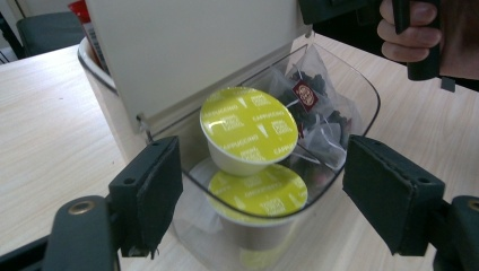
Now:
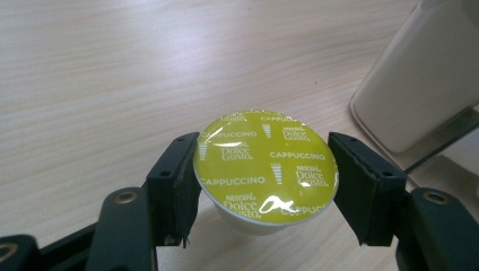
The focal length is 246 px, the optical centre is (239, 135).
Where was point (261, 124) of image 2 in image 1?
moved
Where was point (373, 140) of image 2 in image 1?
hidden
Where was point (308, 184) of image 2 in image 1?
moved
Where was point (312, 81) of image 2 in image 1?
[110, 162]
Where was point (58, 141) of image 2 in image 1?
out of view
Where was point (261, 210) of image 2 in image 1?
moved
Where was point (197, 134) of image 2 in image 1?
on the gripper
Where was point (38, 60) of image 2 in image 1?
out of view
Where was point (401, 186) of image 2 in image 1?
on the gripper
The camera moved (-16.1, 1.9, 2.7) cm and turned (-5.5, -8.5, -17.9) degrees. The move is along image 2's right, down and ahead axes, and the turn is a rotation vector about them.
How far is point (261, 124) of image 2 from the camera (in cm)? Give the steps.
Same point in image 1: it moved, so can't triangulate
Estimated depth ≈ 9.5 cm
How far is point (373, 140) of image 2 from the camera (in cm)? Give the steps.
Same point in image 1: hidden, so can't triangulate
Estimated depth ≈ 20.3 cm
